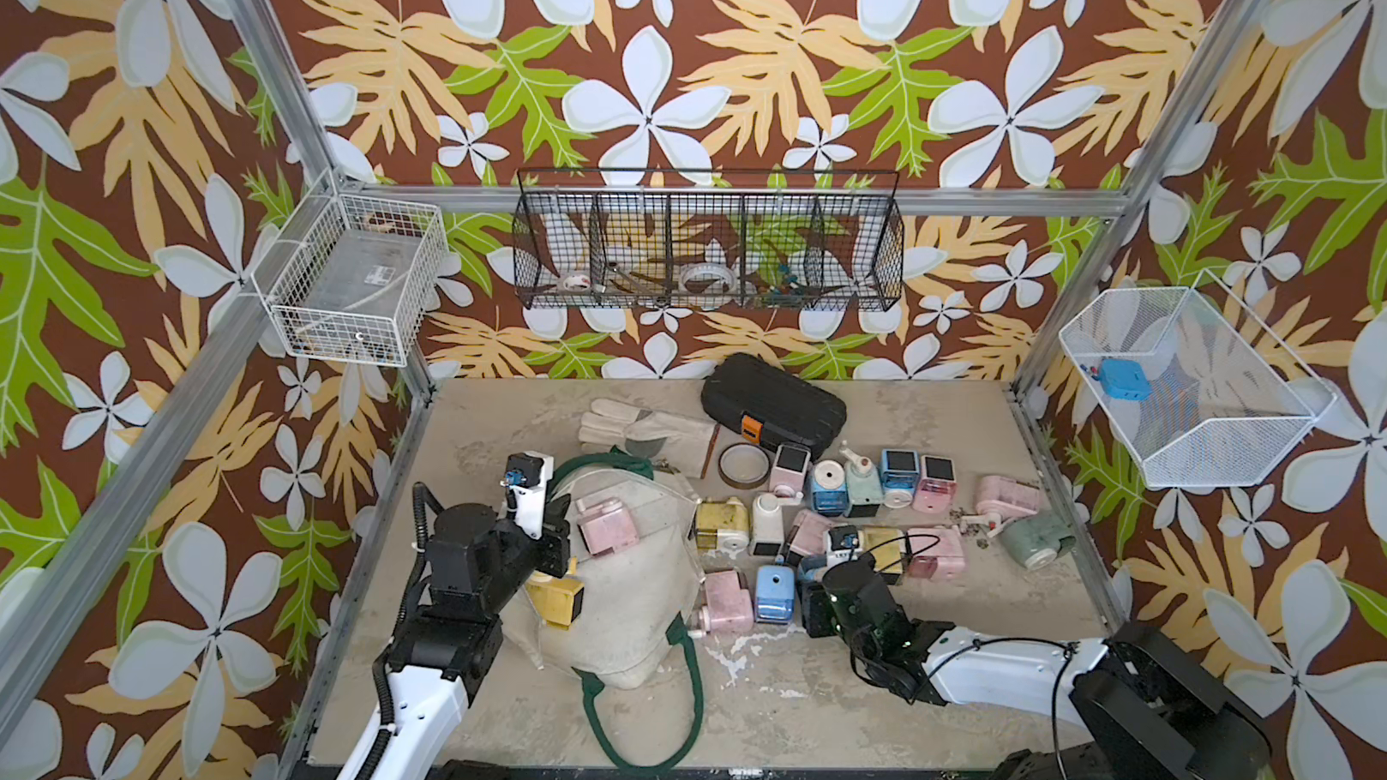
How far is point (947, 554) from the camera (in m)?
0.941
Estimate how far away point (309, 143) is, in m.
0.867
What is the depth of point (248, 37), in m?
0.771
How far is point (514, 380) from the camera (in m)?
1.258
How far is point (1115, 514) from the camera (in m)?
1.012
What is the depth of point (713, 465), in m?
1.110
